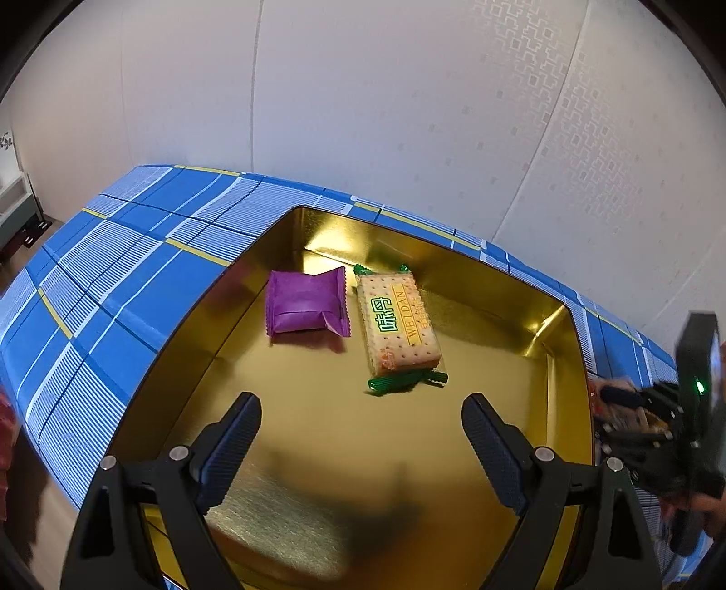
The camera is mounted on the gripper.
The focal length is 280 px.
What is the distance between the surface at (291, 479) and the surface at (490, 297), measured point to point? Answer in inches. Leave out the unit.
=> 8.8
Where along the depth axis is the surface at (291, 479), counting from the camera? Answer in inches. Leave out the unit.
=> 5.8
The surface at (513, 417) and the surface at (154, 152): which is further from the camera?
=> surface at (154, 152)
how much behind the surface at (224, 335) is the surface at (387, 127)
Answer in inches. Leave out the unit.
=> 3.9
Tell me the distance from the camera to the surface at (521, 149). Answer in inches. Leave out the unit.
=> 9.9
